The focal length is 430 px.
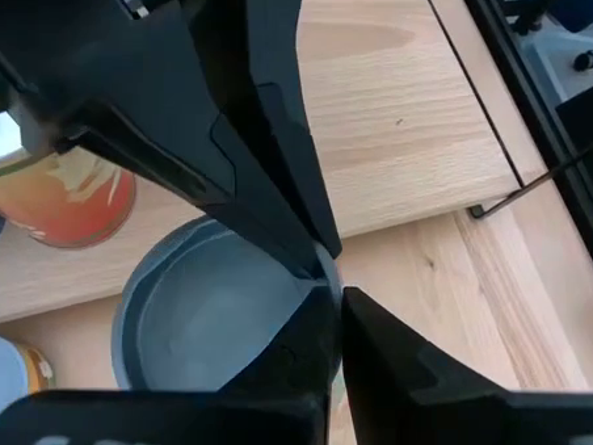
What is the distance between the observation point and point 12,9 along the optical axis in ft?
0.223

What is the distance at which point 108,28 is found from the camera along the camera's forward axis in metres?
0.073

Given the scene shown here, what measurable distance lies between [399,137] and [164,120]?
22.4 centimetres

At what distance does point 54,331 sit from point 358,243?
0.669ft

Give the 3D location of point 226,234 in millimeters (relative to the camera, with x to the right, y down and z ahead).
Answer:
(-21, 4, 127)

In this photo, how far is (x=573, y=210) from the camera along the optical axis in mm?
330

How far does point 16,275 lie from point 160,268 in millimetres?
153

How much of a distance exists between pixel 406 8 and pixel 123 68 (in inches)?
12.03

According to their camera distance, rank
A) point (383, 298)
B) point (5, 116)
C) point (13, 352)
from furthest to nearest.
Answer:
point (383, 298)
point (13, 352)
point (5, 116)

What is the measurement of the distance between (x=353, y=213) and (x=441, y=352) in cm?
19.2

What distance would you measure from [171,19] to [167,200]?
18.1 centimetres

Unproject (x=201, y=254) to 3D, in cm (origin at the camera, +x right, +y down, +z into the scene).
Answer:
(-2.8, 0.9, 12.6)

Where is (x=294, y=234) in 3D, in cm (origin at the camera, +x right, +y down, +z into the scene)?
(-0.1, 0.3, 10.9)

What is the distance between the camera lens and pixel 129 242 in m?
0.238

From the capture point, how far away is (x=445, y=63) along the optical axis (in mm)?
309

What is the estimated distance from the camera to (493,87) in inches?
14.36

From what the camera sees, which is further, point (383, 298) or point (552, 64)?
point (552, 64)

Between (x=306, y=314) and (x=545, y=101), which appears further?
(x=545, y=101)

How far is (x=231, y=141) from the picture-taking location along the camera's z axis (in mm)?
95

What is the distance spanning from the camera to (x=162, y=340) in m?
0.122

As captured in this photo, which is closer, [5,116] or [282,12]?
[282,12]

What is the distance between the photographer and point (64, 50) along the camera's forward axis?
7.0 centimetres

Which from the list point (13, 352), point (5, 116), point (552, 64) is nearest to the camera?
point (5, 116)
